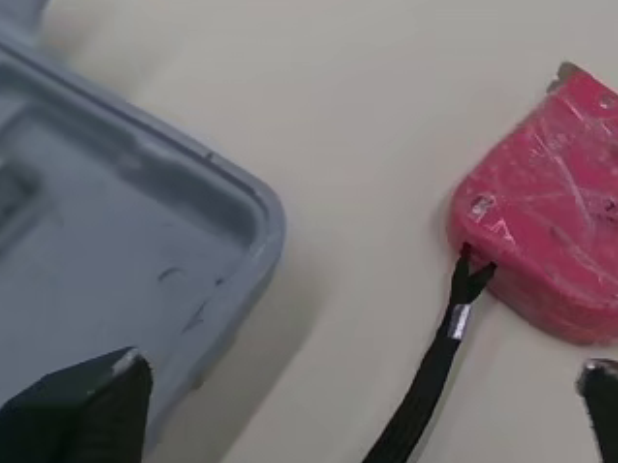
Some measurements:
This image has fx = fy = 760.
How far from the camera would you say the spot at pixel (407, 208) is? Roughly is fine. 0.20 metres.
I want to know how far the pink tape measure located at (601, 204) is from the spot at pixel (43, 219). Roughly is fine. 0.13 metres.
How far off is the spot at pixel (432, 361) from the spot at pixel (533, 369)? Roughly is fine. 0.03 metres.
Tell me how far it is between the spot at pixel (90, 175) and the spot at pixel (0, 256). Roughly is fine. 0.03 metres.
